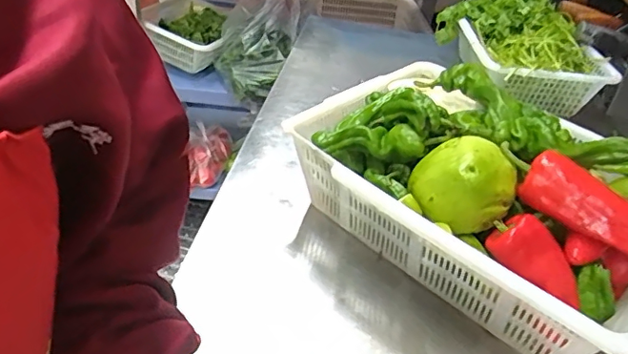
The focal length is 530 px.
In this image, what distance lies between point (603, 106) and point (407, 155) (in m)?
0.611

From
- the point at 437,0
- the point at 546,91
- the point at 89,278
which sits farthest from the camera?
the point at 437,0

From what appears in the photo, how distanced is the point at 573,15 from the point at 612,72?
0.211 metres

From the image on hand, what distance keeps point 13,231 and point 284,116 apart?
62.4cm

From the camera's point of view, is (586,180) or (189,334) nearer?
(189,334)

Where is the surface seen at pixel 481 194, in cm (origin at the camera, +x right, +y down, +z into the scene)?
(15.3, 1.6, 49.0)

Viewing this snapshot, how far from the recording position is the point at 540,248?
47.4 cm

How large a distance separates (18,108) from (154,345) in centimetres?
19.5

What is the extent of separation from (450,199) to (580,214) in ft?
0.359

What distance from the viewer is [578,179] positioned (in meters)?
0.475

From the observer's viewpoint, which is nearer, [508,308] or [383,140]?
[508,308]

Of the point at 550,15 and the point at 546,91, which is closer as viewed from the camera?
the point at 546,91

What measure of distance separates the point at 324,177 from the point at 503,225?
193 mm

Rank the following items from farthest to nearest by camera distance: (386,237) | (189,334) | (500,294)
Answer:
1. (386,237)
2. (500,294)
3. (189,334)

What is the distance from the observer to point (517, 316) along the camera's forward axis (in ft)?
1.541

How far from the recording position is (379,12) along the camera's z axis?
70.83 inches

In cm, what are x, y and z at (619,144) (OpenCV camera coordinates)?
(29.8, -3.1, 53.1)

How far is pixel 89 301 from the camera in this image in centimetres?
28.7

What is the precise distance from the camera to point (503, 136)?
20.97 inches

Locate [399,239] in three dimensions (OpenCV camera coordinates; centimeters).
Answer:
(8.6, 6.3, 53.6)

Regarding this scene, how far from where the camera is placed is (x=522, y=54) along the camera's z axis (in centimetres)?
89.0

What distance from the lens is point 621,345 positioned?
0.390m

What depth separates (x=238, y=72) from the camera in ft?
4.356
